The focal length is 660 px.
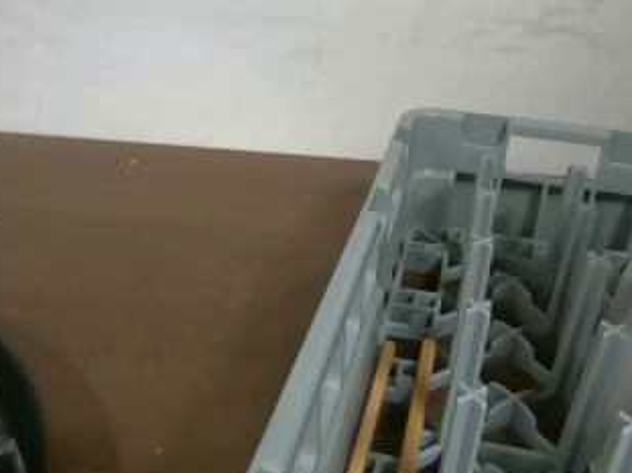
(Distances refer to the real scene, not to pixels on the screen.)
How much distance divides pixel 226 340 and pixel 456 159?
197mm

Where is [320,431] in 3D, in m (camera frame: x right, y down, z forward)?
(0.002, 0.070, 0.238)

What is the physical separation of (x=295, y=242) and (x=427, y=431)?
210mm

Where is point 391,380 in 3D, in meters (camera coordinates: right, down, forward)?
(0.040, 0.076, 0.346)

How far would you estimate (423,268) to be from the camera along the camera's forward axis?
45.0 centimetres

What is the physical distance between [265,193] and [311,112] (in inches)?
4.01

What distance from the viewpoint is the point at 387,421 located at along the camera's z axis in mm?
330

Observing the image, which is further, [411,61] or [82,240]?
[411,61]

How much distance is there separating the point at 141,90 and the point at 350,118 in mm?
198

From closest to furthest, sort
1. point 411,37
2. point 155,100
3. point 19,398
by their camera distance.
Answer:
point 19,398, point 411,37, point 155,100

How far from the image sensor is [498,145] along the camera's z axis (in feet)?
1.47

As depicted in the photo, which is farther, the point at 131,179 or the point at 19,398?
the point at 131,179

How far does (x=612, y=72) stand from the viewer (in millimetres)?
564

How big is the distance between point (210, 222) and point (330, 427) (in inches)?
11.61

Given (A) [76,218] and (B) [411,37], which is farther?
(B) [411,37]

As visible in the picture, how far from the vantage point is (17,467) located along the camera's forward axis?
0.312 ft

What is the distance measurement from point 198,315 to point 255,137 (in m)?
0.26

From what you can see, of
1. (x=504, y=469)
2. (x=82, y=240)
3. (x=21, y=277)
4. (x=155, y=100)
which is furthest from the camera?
(x=155, y=100)

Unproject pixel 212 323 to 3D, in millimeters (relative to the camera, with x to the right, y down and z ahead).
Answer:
(-63, 53, 406)

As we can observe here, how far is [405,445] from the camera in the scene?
0.30m

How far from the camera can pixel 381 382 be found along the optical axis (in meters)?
0.34

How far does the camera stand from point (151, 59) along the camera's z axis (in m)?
0.61

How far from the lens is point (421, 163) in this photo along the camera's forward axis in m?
0.45
